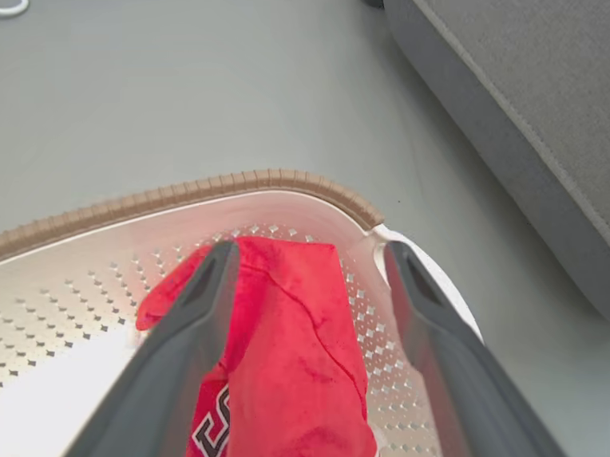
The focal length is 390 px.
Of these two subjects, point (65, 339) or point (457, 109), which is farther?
point (457, 109)

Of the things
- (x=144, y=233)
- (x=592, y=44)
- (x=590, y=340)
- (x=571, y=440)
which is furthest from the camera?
(x=590, y=340)

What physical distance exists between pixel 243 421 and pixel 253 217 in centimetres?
11.9

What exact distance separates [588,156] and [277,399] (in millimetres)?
296

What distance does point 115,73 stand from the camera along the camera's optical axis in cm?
44.0

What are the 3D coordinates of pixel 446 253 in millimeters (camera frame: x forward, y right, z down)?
(424, 158, 27)

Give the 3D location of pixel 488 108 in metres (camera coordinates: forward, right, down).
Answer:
(0.362, 0.176, -0.116)

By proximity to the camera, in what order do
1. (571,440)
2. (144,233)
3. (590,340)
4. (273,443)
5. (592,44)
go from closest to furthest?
(273,443) → (144,233) → (592,44) → (571,440) → (590,340)

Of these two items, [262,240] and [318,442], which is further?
[262,240]

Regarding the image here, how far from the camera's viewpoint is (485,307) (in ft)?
1.326

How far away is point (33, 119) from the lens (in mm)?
397

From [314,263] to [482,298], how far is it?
27.2 cm

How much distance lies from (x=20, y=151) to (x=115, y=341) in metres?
0.218

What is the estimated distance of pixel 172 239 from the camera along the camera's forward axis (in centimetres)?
24.8

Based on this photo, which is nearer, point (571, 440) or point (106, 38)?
point (571, 440)

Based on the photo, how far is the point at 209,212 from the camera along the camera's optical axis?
0.789 feet

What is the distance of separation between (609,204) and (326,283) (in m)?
0.247

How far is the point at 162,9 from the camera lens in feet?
1.629

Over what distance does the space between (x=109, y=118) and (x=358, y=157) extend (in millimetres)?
271

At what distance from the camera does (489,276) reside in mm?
423

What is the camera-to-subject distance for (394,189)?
0.447 meters

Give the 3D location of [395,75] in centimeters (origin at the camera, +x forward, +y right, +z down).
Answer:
(53.2, 12.7, -21.3)

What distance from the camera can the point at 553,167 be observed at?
1.057 feet
